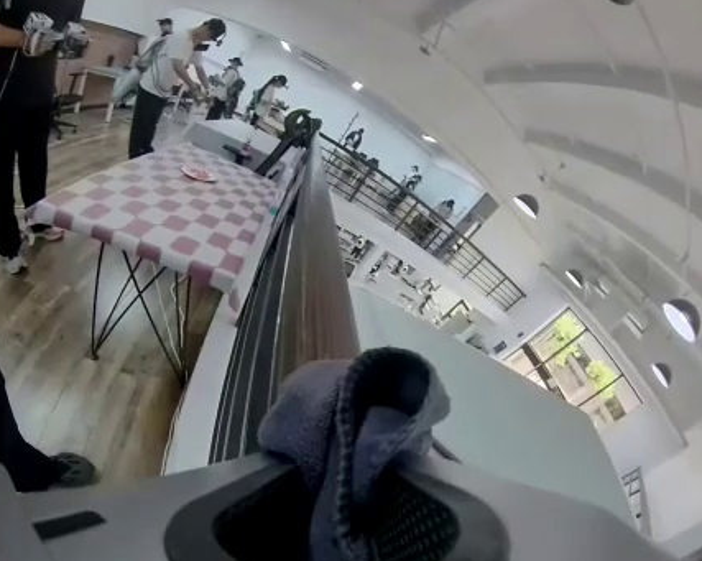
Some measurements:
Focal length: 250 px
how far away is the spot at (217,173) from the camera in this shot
~3.6 feet

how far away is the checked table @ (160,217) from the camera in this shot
~2.1 feet

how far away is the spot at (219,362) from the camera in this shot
~3.5 feet

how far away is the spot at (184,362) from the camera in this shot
~3.3 feet

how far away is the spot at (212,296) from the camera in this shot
~4.9 feet

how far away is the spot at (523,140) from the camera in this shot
~13.6 feet

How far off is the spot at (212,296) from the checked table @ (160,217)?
~3.2 feet

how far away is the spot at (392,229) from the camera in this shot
~17.9 feet

